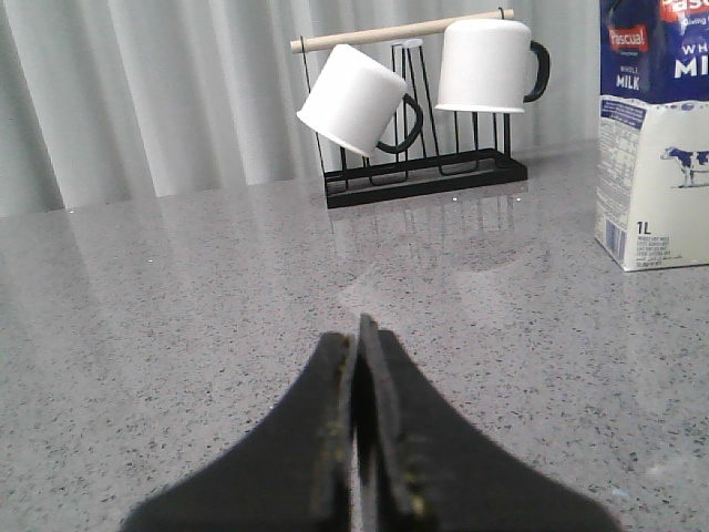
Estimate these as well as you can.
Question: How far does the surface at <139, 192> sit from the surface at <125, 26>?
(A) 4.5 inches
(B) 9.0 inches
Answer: B

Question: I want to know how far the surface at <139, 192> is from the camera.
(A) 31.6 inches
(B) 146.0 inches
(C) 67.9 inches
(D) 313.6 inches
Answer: A

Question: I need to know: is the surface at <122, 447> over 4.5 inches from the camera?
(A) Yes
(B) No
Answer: A

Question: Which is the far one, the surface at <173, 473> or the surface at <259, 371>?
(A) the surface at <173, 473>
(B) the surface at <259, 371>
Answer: B

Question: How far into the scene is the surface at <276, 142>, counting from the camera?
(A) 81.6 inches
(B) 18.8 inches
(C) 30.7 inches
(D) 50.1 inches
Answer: C

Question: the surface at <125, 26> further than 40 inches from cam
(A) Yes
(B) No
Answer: B

